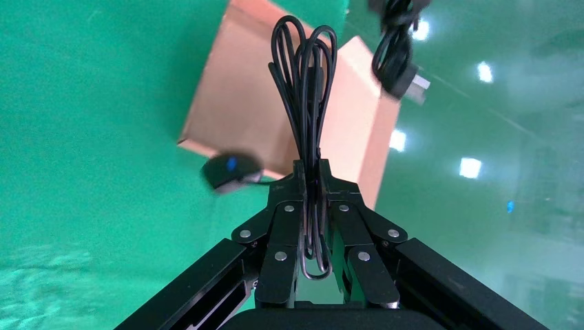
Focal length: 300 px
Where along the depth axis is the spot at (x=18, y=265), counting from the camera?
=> 33.7 cm
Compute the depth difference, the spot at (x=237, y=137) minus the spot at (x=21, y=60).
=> 12.9 cm
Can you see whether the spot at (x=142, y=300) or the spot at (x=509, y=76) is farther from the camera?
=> The spot at (x=509, y=76)
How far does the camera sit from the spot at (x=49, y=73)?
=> 35.1 cm
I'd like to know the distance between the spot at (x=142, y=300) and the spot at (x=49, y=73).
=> 30.8 cm
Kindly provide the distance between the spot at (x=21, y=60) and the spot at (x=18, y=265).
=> 23.4 cm
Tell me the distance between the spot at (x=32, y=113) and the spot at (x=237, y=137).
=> 24.8 cm
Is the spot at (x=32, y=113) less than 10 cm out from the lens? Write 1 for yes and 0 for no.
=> 0
